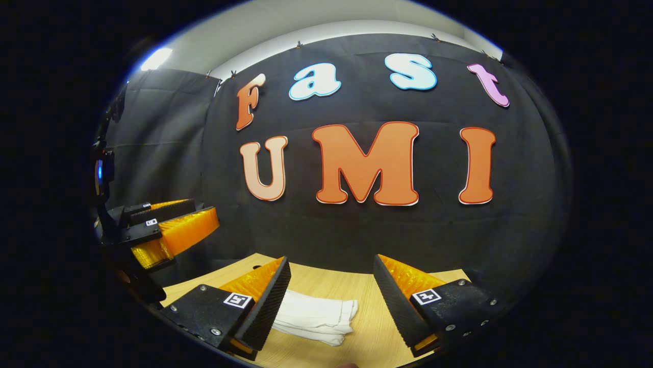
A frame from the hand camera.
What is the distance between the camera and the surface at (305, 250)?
About 0.68 metres.
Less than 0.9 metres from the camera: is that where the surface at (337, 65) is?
Yes.
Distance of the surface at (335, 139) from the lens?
About 0.53 metres.
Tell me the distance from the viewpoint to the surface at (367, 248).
About 0.58 metres.
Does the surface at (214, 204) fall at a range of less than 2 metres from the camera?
Yes.
